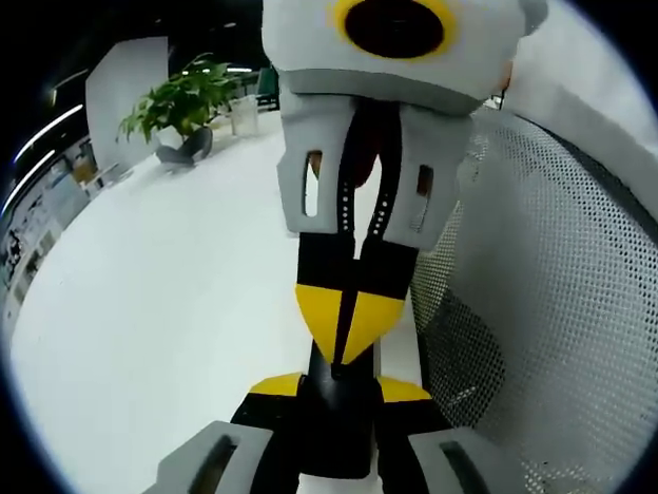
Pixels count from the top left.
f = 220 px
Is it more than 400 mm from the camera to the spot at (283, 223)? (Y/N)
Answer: N
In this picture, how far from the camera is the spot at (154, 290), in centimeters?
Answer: 17.8
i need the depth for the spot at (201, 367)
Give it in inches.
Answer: 4.9
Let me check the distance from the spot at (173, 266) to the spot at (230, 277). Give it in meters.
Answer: 0.084
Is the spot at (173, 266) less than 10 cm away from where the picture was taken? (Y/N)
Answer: N
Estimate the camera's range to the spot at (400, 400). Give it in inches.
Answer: 2.9
